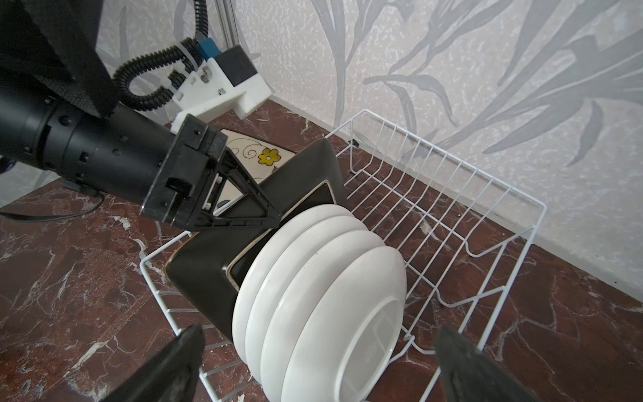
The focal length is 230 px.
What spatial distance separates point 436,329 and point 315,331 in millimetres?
258

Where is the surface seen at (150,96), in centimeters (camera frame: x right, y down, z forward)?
(-12.6, -7.2, 17.0)

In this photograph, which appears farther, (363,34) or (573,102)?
(363,34)

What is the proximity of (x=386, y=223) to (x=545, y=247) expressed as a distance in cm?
30.2

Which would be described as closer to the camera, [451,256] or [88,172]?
[88,172]

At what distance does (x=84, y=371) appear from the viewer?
30.5 centimetres

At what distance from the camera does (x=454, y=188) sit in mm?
514

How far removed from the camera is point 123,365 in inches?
12.23

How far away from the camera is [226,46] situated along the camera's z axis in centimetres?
71.1

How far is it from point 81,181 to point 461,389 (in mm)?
219

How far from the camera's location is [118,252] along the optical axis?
40.5 cm

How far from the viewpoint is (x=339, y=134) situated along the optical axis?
64.2cm

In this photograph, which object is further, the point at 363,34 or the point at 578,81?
the point at 363,34

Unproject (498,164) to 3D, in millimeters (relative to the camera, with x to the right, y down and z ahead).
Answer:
(334, -64, 449)

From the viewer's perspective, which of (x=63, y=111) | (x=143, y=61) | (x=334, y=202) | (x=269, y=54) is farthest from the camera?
(x=269, y=54)

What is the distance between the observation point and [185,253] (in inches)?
7.44

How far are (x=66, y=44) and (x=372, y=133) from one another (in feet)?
1.823

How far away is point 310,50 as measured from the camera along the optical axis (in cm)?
57.0

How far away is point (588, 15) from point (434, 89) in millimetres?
191

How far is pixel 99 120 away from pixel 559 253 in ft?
2.213

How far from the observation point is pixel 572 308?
1.234ft

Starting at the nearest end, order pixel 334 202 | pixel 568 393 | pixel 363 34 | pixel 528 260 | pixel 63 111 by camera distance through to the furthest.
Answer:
pixel 63 111 → pixel 334 202 → pixel 568 393 → pixel 528 260 → pixel 363 34

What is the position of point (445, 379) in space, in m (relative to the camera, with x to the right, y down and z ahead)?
(0.046, 0.062, 0.087)
